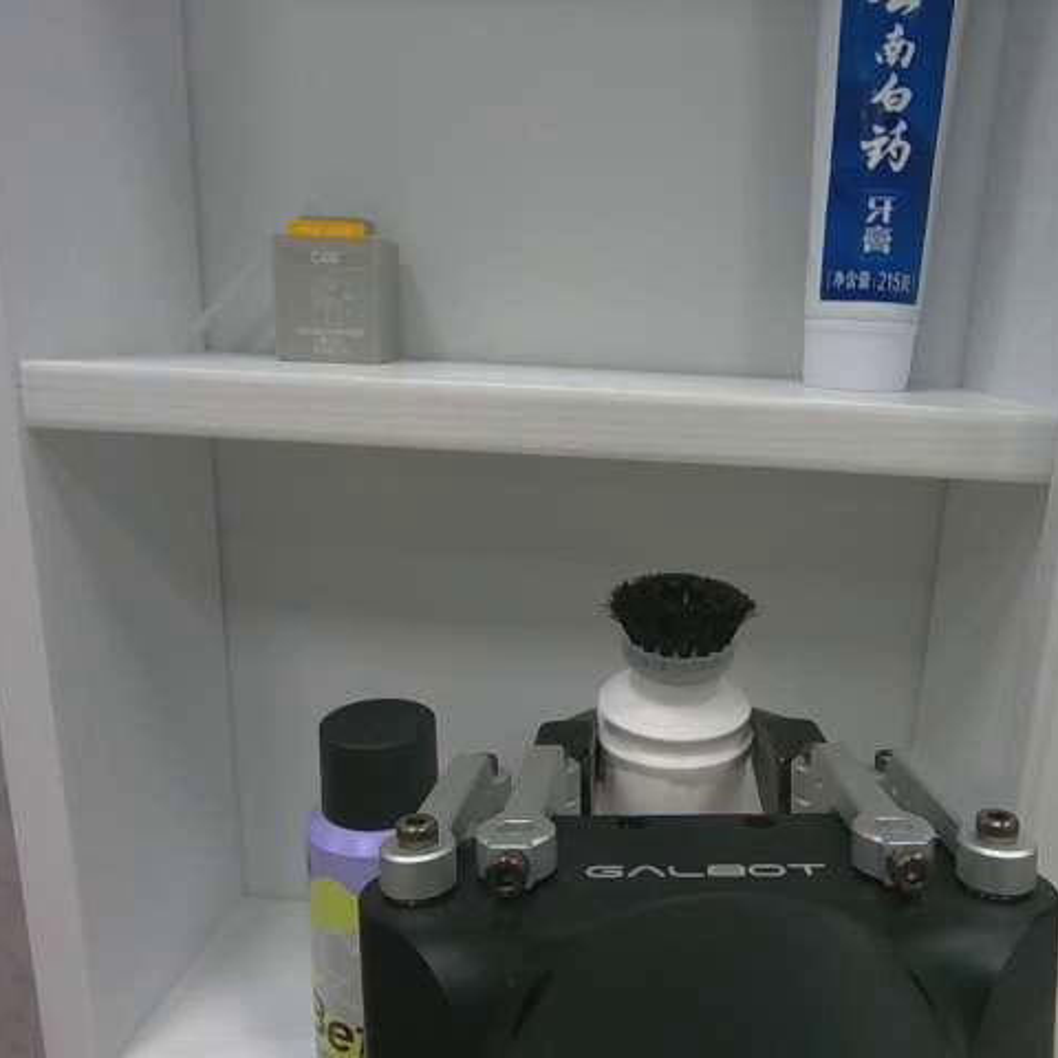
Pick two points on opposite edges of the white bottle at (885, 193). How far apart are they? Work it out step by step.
Real size ≈ 3.2 cm
Edge pixels: (814, 187), (930, 197)
Size in pixels = √((930 - 814)² + (197 - 187)²) = 116 px
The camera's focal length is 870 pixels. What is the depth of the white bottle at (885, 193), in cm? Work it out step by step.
Distance from the camera = focal length · real size / size in pixels = 870 · 3.2 / 116 = 24.0 cm
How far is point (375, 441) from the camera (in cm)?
21.8
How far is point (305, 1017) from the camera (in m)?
0.299
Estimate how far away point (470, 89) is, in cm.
27.8
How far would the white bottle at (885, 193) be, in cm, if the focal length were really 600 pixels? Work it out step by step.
Distance from the camera = focal length · real size / size in pixels = 600 · 3.2 / 116 = 16.6 cm
